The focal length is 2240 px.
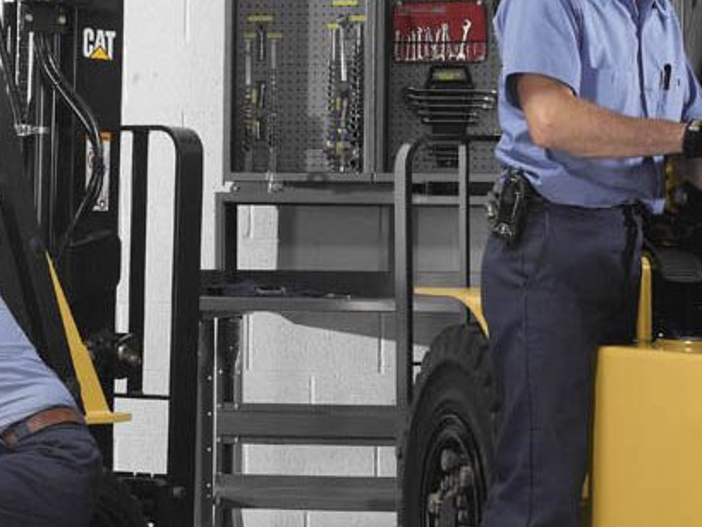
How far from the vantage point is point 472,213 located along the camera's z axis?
31.4ft

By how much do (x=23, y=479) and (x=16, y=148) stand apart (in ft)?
3.81

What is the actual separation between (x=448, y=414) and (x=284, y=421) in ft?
10.2

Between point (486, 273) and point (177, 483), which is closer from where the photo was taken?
point (486, 273)

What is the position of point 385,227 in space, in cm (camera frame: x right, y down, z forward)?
(15, -16, 999)

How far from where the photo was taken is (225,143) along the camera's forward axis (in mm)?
9567

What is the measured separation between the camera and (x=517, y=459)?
4963mm

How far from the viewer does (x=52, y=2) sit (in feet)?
23.4

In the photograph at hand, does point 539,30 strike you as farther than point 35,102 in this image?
No

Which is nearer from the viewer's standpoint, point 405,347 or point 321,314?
point 405,347

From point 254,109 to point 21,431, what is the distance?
444cm

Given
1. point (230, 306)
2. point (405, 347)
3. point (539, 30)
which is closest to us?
point (539, 30)

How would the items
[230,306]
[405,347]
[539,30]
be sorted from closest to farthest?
[539,30] < [405,347] < [230,306]

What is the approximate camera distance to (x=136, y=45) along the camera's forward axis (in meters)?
9.97

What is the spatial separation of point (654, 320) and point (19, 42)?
2.81 meters

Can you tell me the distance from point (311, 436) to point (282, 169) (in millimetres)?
1369

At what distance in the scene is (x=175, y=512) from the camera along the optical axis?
6760 millimetres

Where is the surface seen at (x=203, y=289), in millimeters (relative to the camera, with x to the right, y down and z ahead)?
(-603, 105, 9159)

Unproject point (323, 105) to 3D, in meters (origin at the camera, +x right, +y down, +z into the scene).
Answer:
(-0.12, -0.69, 9.84)

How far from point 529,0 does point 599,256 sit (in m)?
0.58

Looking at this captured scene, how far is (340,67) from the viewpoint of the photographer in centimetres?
973

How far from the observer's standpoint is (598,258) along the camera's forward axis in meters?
4.98

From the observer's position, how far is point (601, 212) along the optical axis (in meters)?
5.01
